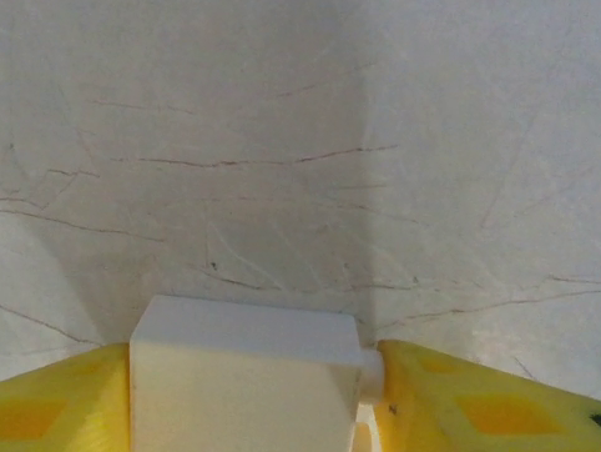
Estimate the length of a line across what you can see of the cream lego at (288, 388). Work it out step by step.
Physical span ≈ 4.2 cm
Opposite edges: (131, 388), (379, 388)
Span in the image = 379 − 131 = 248 px
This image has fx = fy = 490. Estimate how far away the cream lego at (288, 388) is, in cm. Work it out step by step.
Depth = focal length × physical span ÷ span in the image = 490 × 4.2 ÷ 248 = 8.3 cm
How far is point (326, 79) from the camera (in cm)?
8.1
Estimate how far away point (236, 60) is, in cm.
8.2
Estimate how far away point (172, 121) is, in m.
0.086
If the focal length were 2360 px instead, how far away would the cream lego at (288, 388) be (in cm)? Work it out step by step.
Depth = focal length × physical span ÷ span in the image = 2360 × 4.2 ÷ 248 = 40.0 cm
